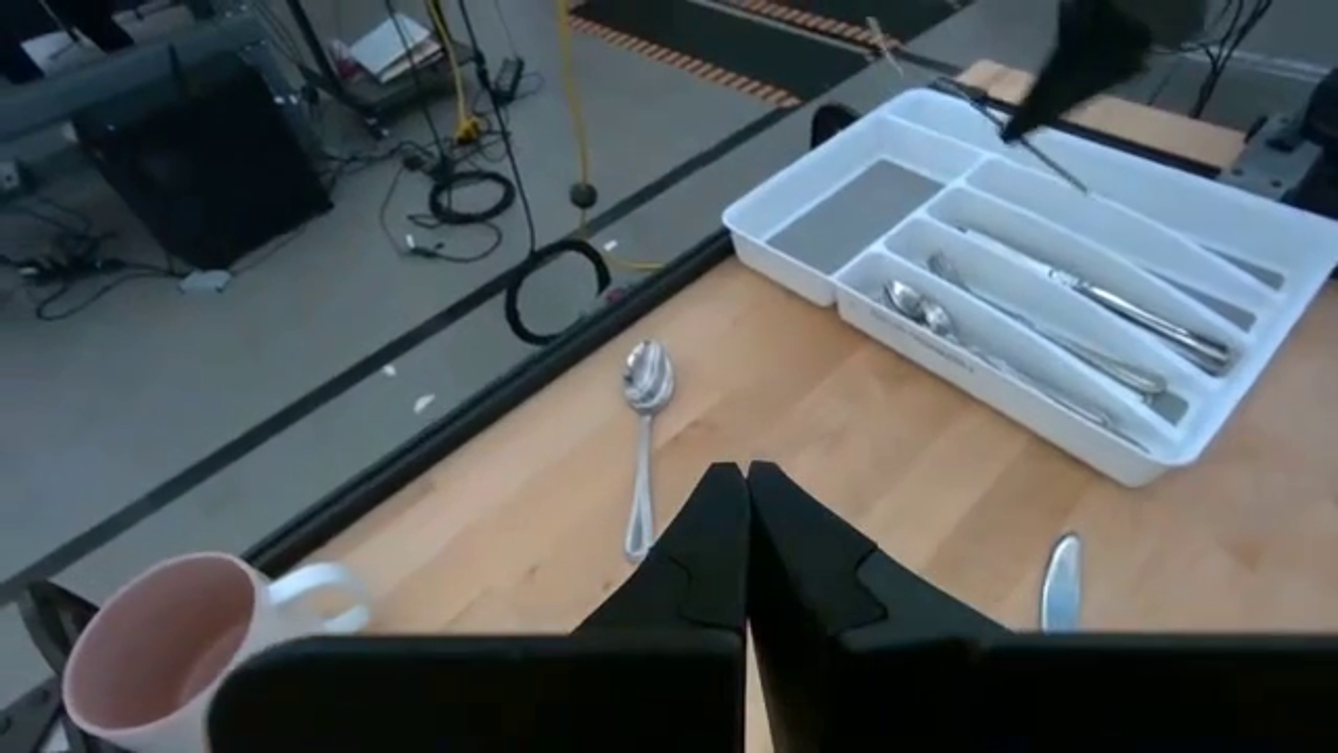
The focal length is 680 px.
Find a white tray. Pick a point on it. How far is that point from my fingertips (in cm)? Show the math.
Where the fingertips would meet: at (737, 501), depth ≈ 11.0 cm
White tray: at (1219, 258), depth ≈ 56.0 cm
Forward = object depth - fingertip depth = 56.0 - 11.0 = 45.0 cm
Right of the fingertips ≈ 44.6 cm
Down from the fingertips ≈ -12.4 cm
Total distance = √(forward² + right² + down²) = √(45.0² + 44.6² + (-12.4)²) = 64.6 cm
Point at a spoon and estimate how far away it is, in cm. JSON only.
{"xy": [649, 373], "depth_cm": 52.2}
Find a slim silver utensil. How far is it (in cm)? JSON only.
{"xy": [1060, 586], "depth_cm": 40.0}
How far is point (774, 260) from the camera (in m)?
0.571
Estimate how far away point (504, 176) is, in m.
2.343
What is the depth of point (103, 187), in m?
2.353
